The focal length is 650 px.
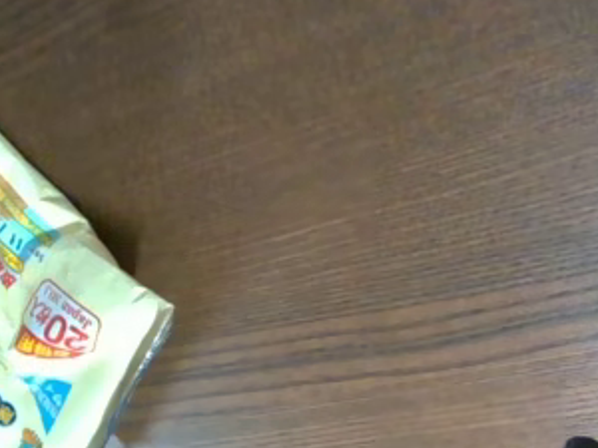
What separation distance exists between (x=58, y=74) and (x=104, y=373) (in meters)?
0.13

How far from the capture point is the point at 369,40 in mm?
233

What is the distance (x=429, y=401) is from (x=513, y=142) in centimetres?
10.7

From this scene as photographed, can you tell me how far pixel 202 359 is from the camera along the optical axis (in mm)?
286

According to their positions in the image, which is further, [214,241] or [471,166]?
[214,241]

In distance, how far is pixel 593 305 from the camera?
0.24 m

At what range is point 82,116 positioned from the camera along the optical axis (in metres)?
0.27

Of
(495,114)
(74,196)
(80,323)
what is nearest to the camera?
(495,114)

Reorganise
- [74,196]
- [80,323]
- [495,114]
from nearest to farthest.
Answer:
[495,114], [80,323], [74,196]

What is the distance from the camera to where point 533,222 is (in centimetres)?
23.6

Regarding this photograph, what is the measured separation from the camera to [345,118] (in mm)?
242

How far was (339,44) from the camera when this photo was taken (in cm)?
23.6

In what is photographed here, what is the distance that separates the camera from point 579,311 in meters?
0.24

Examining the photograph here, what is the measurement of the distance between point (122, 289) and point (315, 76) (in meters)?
0.11

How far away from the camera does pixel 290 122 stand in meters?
0.25

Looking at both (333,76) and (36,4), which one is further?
(36,4)

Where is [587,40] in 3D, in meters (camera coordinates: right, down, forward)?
(0.092, -0.059, 0.216)

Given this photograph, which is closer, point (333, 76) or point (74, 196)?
point (333, 76)

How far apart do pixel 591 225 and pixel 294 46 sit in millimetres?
122

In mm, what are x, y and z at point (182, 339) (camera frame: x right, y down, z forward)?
(-53, 52, 286)

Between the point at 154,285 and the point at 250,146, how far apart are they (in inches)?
3.09

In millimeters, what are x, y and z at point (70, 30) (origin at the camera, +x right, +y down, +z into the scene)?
(-95, -80, 260)

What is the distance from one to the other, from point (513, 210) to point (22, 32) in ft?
0.69
